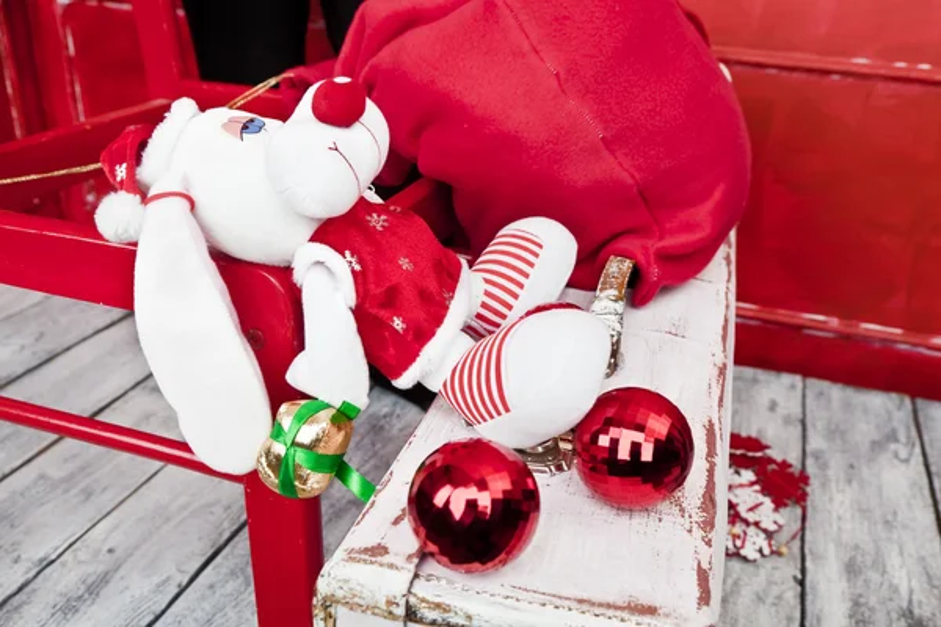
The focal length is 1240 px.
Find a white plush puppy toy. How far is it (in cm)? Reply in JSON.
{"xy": [336, 281], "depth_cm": 85.3}
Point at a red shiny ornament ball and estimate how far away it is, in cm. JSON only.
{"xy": [474, 505], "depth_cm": 70.6}
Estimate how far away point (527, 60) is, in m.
1.04
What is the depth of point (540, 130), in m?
1.04
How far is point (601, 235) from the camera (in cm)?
108.3
